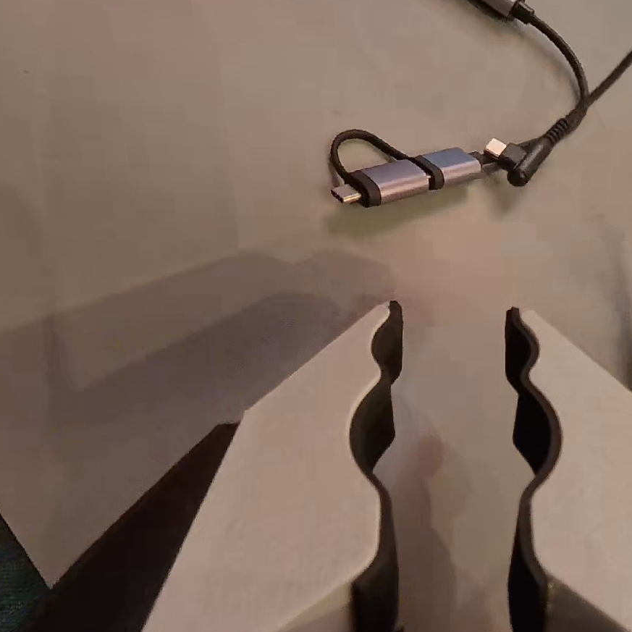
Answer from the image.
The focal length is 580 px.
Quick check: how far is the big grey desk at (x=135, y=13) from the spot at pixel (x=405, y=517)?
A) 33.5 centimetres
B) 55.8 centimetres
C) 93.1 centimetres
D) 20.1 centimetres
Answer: D) 20.1 centimetres
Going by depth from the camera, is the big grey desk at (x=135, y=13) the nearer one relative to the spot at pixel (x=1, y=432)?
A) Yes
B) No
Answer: B) No
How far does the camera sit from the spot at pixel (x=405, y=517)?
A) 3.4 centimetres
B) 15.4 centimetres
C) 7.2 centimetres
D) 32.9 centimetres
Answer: B) 15.4 centimetres
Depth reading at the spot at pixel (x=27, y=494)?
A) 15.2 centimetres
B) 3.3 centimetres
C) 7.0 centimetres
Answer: A) 15.2 centimetres
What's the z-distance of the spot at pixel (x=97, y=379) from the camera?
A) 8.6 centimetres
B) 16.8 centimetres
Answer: B) 16.8 centimetres
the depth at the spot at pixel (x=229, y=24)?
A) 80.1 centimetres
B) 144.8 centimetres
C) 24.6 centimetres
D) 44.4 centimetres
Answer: C) 24.6 centimetres
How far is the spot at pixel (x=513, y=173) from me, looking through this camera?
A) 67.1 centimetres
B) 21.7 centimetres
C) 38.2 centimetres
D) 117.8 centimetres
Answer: B) 21.7 centimetres
